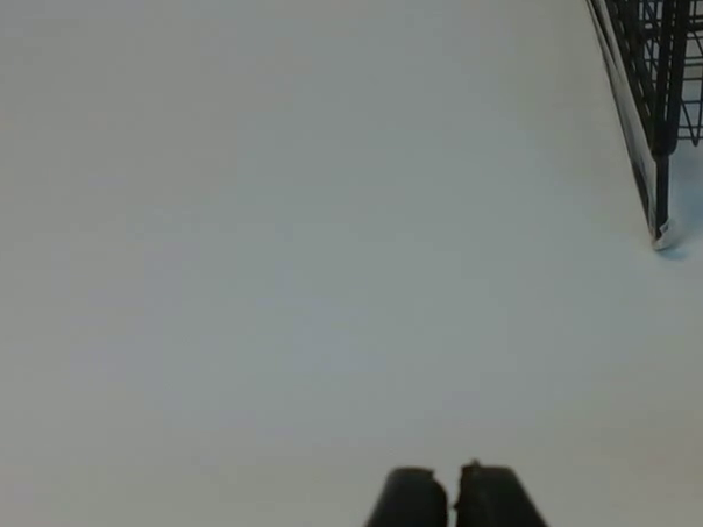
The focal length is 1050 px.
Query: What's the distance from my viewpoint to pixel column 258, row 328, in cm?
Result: 34.4 centimetres or so.
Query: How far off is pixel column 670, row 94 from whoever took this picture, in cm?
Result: It's roughly 30.7 centimetres from the lens.
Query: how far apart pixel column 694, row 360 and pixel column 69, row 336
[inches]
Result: It's about 7.9 inches.
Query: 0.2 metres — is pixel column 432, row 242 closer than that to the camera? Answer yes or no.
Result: no
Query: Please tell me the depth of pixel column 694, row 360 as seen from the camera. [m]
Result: Roughly 0.306 metres from the viewpoint.
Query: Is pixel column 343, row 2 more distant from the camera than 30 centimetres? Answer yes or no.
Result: yes
